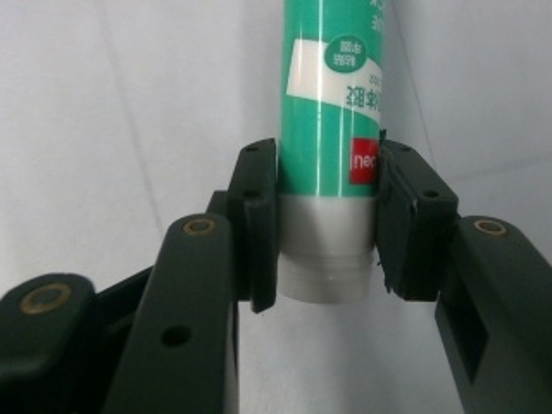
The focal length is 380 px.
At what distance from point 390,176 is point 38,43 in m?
0.14

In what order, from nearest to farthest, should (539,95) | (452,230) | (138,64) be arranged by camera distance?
(452,230)
(539,95)
(138,64)

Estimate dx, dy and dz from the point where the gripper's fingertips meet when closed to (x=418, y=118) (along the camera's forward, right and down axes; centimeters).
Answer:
(0.7, 3.3, -2.3)

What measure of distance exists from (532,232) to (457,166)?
3.1 centimetres

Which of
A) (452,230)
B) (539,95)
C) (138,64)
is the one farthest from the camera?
(138,64)

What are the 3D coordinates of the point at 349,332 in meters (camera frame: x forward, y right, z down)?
(0.126, 0.025, 0.043)

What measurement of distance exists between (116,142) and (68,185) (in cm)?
2.6

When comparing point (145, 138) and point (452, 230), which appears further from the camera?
point (145, 138)

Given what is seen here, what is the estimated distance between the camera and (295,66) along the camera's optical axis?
0.264 ft

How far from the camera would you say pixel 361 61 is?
7.7 centimetres

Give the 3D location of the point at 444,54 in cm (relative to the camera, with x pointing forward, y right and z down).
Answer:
(11.1, 5.2, -4.7)

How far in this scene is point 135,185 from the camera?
0.14 meters

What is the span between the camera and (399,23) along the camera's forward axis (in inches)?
4.47

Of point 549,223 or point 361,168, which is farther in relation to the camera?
point 549,223

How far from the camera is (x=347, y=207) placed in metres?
0.08

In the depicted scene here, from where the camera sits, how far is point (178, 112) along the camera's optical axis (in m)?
0.13

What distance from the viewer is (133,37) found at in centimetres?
13.4

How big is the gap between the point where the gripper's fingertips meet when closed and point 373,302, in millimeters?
45

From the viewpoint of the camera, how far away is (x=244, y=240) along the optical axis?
2.82 inches

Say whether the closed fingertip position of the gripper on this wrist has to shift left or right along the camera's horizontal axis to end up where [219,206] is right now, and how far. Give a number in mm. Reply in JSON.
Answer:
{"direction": "left", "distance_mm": 23}

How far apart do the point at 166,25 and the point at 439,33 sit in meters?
0.09

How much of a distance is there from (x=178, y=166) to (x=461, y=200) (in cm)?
9.5

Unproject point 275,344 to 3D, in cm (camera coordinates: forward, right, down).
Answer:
(13.2, 0.0, 4.8)

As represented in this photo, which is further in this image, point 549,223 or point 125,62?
point 125,62

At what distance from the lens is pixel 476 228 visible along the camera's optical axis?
67 mm

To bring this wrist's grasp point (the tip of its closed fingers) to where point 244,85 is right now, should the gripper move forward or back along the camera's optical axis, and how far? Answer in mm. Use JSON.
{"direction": "forward", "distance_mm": 19}

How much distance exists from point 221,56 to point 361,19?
0.209 feet
